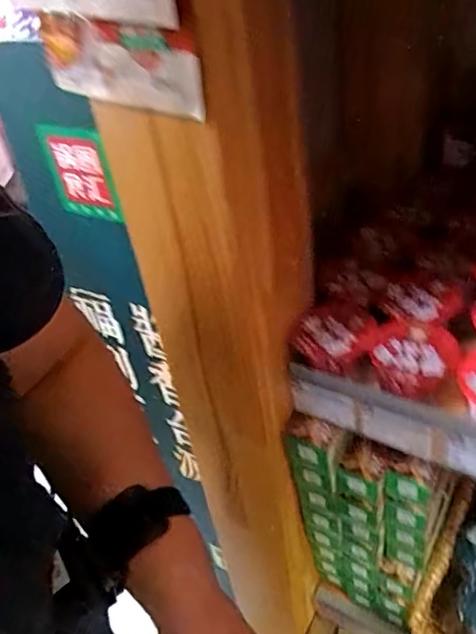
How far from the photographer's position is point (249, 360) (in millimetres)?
421

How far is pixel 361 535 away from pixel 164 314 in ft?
1.019

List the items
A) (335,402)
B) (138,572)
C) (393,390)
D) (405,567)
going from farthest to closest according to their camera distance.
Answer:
1. (405,567)
2. (335,402)
3. (393,390)
4. (138,572)

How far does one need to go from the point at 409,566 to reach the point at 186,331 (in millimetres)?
373

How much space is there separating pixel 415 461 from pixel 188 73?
36.5cm

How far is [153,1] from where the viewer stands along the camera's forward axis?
0.278m

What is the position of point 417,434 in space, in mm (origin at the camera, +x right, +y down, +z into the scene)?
(142, 94, 407)

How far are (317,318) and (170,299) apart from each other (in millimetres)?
128

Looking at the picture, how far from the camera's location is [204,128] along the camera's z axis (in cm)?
31.5

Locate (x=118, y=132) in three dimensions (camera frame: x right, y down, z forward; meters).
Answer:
(-0.078, -0.121, 0.362)

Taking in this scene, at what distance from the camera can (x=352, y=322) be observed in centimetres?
44.7

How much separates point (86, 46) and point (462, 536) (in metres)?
0.615

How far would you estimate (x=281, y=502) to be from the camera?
1.784ft

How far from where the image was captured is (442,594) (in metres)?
0.614

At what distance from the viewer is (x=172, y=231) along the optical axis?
388 millimetres

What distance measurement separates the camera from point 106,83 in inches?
13.35

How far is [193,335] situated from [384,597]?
1.330ft

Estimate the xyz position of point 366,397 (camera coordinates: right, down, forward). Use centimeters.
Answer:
(10.5, 6.6, 42.3)

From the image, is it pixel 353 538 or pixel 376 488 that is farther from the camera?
pixel 353 538

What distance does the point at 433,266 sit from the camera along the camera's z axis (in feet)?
1.593

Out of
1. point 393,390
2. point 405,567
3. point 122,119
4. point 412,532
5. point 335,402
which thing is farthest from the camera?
point 405,567

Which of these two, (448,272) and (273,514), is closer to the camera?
(448,272)

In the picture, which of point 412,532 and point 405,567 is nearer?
point 412,532
